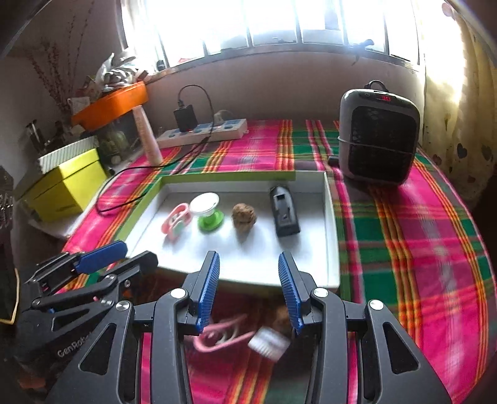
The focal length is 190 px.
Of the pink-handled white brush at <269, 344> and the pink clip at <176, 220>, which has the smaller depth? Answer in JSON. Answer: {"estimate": "pink-handled white brush"}
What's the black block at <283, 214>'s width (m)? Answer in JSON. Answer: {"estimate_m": 0.025}
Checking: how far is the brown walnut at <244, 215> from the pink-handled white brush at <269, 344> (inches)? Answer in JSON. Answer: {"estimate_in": 5.1}
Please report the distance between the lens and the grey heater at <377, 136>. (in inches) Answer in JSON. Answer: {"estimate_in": 7.4}
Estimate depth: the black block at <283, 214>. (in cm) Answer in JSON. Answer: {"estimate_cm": 20.2}
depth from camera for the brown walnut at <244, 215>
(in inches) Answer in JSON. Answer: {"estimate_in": 8.0}
